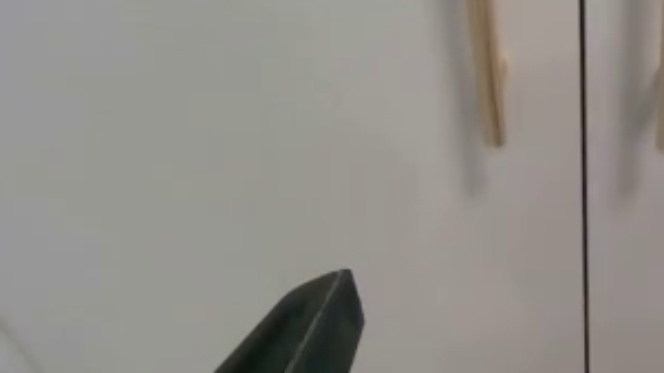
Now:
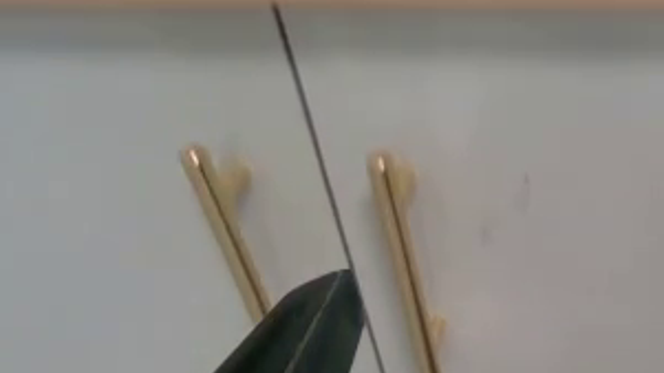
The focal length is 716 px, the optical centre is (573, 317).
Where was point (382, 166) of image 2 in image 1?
out of view
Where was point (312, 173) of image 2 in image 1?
out of view
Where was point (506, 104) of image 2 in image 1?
out of view
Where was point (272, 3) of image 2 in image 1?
out of view
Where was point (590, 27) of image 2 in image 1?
out of view
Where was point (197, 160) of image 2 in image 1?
out of view
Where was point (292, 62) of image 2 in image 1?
out of view
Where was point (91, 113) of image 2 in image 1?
out of view
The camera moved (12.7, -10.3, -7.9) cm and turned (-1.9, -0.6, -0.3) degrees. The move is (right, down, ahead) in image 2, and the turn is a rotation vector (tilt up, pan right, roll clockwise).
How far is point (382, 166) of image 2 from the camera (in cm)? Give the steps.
Match in image 1: out of view, so can't triangulate
Depth ≈ 30.1 cm
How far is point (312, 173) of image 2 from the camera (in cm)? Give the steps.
Match in image 1: out of view, so can't triangulate
Depth ≈ 31.3 cm
